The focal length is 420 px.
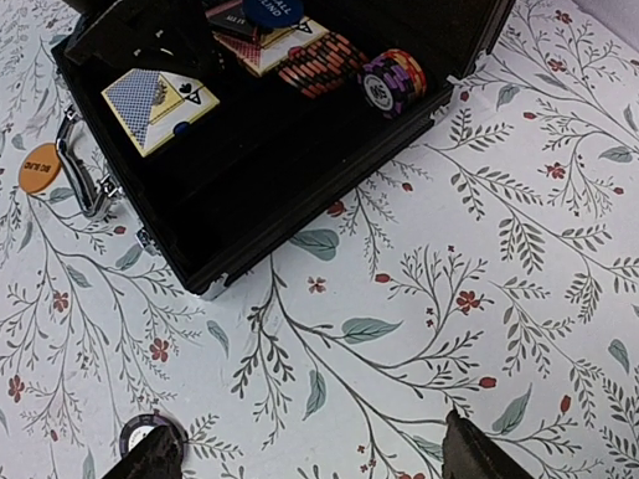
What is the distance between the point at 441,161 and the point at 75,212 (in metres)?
0.264

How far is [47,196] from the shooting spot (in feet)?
0.952

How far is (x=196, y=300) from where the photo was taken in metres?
0.246

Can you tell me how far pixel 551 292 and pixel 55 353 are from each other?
0.319 metres

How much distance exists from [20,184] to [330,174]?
0.878 feet

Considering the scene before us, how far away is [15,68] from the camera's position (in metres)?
0.370

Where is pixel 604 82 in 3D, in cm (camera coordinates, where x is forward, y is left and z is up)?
(27.9, -23.7, 12.8)

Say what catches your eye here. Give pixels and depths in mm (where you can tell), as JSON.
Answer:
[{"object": "case handle", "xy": [81, 170], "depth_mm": 295}, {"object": "orange disc", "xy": [39, 168], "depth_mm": 298}, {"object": "dark chip", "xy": [150, 433]}]

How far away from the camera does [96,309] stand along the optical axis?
0.250 m

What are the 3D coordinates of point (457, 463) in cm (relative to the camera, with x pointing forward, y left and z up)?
(8.5, -3.2, -5.2)

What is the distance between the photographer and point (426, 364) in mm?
219

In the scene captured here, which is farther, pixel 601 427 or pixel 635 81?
pixel 635 81

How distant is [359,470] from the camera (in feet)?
0.658

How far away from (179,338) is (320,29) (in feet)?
0.775

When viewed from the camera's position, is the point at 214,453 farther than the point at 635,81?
No

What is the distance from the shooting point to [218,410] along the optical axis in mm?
220

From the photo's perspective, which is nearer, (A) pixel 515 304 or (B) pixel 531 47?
(A) pixel 515 304

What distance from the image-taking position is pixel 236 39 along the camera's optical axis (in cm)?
29.5
